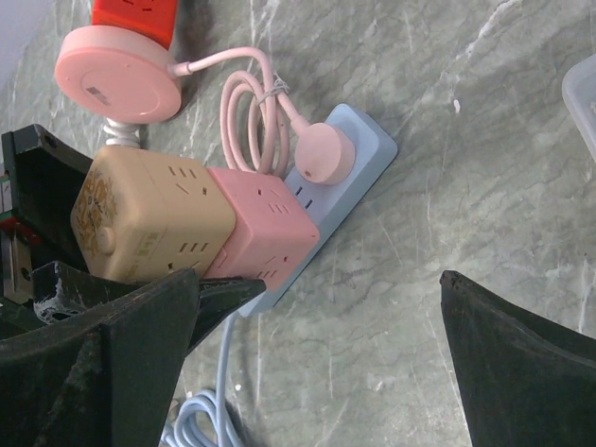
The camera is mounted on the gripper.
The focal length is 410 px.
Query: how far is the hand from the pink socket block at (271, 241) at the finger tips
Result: about 86 mm
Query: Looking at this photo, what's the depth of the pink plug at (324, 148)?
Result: about 244 mm
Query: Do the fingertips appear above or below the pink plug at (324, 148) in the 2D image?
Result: below
